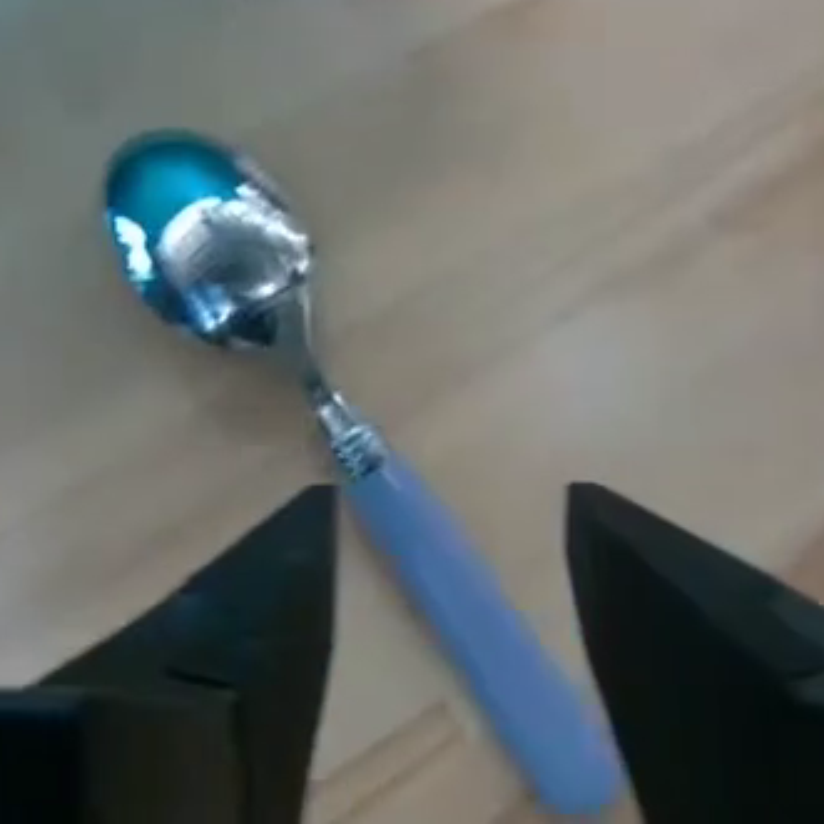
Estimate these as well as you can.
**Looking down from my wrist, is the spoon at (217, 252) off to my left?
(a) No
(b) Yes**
(b)

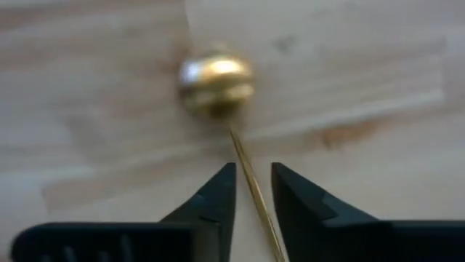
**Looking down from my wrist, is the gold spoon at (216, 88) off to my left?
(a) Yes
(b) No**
(a)

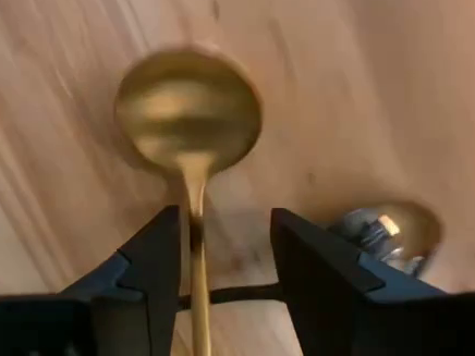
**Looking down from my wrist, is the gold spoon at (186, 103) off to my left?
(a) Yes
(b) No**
(a)

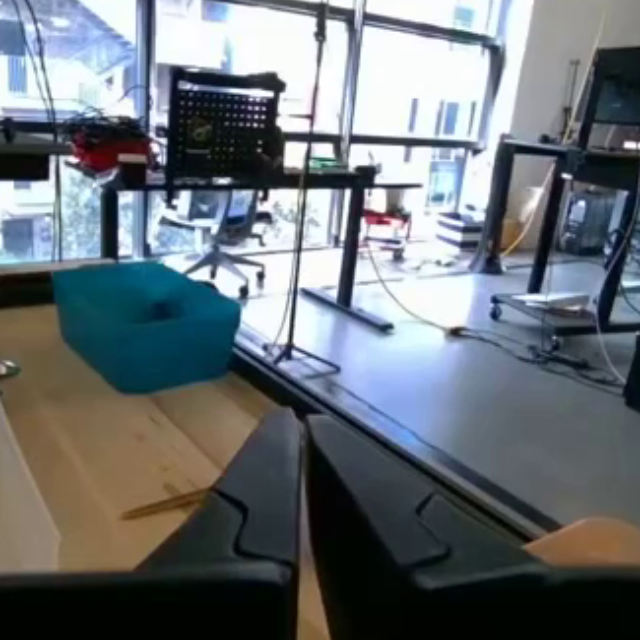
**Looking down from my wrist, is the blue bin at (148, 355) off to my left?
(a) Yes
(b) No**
(a)

